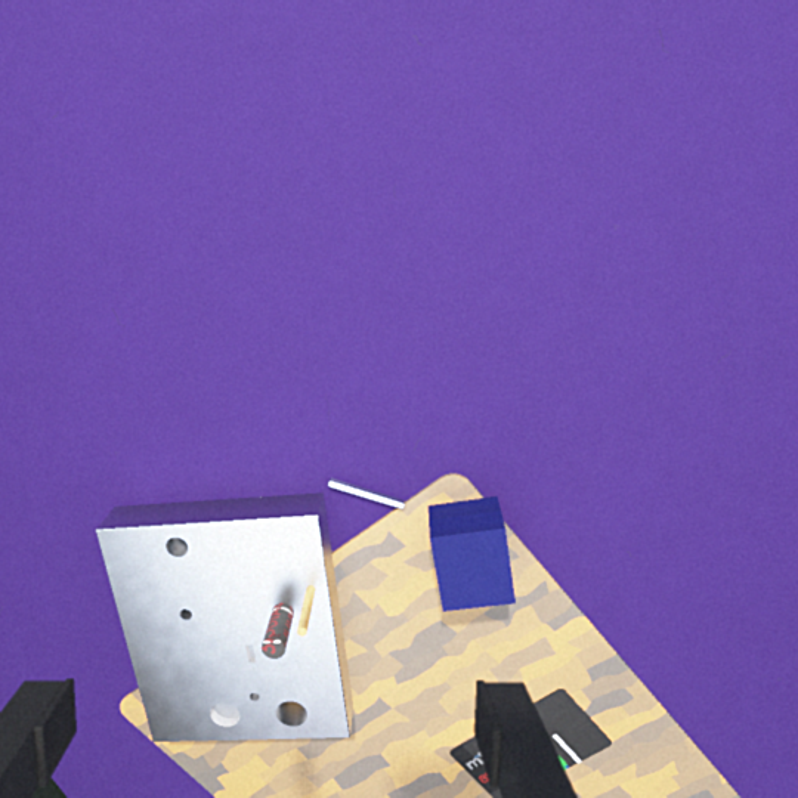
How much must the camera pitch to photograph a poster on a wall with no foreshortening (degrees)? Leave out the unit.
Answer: 70
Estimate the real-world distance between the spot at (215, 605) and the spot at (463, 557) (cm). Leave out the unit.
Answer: 14
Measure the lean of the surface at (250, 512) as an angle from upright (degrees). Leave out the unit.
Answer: 0
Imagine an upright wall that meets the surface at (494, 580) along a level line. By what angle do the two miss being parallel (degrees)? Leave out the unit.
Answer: 90
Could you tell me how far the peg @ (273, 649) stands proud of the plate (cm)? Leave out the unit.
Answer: 3
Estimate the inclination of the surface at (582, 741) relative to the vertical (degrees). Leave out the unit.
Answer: 90
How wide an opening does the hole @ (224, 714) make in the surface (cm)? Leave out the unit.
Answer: 2
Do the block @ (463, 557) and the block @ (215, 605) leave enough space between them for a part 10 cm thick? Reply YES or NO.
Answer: NO
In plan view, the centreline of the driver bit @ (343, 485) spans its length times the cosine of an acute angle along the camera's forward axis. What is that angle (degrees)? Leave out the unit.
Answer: 74
